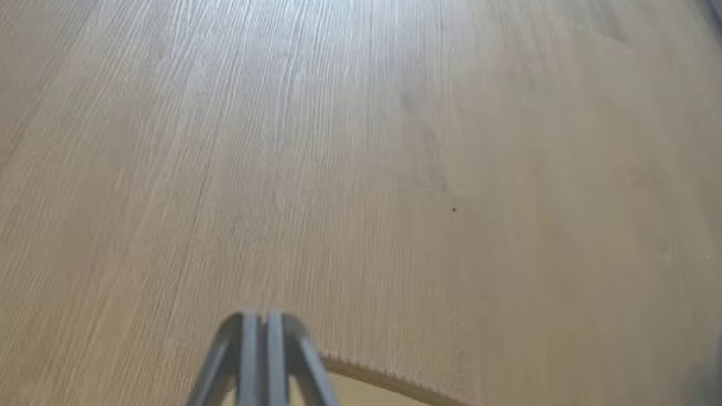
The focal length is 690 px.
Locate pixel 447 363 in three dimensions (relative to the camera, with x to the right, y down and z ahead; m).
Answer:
(0.083, 0.160, 0.681)

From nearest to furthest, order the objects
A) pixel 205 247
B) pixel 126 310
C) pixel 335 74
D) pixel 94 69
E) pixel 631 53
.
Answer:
1. pixel 126 310
2. pixel 205 247
3. pixel 94 69
4. pixel 335 74
5. pixel 631 53

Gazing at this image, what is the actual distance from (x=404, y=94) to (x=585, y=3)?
64.7cm

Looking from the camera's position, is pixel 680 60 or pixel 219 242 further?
pixel 680 60

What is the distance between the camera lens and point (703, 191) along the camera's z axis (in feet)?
3.66

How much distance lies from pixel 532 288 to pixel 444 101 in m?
0.32

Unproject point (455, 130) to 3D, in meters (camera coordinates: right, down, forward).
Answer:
(0.125, -0.099, 0.964)

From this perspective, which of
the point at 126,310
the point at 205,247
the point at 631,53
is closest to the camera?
the point at 126,310

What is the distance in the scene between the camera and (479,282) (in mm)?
778

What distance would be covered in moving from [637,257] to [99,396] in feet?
2.31

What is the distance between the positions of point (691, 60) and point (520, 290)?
0.90m

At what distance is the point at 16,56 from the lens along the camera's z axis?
0.73 m

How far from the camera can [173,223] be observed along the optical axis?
66.3cm

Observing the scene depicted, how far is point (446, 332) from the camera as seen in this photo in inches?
27.88

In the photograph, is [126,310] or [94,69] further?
[94,69]

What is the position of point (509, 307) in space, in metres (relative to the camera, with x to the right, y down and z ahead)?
(0.160, 0.116, 0.771)

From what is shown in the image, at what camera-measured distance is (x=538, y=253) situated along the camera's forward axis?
0.85 meters

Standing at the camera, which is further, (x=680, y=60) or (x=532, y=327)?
(x=680, y=60)

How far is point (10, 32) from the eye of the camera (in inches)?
29.52

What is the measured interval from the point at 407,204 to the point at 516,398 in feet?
0.83

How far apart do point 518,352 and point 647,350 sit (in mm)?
183

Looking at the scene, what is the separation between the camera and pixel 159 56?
82.3 centimetres

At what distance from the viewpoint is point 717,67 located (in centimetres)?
147.3
